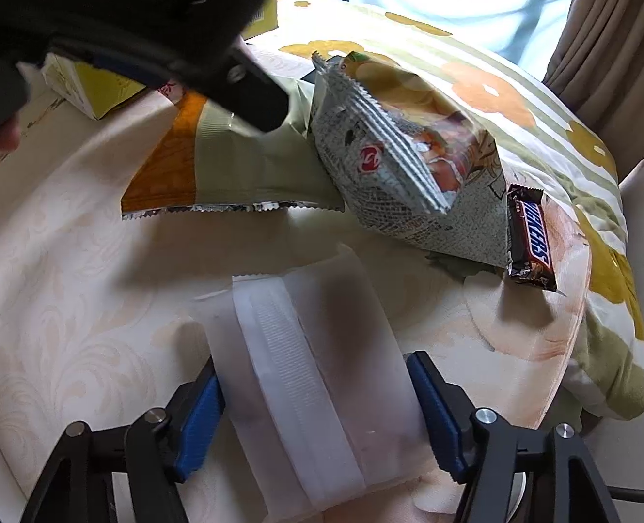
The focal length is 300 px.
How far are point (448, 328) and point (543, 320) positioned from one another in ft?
0.217

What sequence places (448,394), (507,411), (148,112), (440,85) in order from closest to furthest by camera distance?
1. (448,394)
2. (507,411)
3. (148,112)
4. (440,85)

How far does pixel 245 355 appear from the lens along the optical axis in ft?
0.313

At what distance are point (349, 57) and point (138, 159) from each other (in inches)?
5.99

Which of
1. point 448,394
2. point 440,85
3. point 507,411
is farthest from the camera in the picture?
point 440,85

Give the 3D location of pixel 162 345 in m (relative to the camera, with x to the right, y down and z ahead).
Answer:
(-0.072, 0.037, 0.117)

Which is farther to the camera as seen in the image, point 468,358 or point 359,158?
point 468,358

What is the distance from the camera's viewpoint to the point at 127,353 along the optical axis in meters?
0.113

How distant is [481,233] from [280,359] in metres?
0.113

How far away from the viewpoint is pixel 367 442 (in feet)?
0.279

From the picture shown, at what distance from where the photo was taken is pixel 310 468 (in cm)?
8.0

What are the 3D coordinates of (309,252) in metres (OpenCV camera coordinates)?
(-0.006, -0.005, 0.143)

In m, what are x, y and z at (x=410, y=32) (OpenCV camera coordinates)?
(0.283, -0.741, 0.714)

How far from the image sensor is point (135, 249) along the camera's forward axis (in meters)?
0.138

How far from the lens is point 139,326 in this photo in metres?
0.120

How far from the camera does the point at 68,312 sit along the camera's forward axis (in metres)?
0.118

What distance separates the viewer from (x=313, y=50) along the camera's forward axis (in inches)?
23.46

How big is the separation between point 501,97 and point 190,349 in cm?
84.4

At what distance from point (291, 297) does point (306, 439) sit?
5.0cm

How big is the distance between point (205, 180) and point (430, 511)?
0.577 ft

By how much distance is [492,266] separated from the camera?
5.82 inches

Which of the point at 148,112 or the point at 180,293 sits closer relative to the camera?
the point at 180,293

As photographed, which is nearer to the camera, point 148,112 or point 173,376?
point 173,376
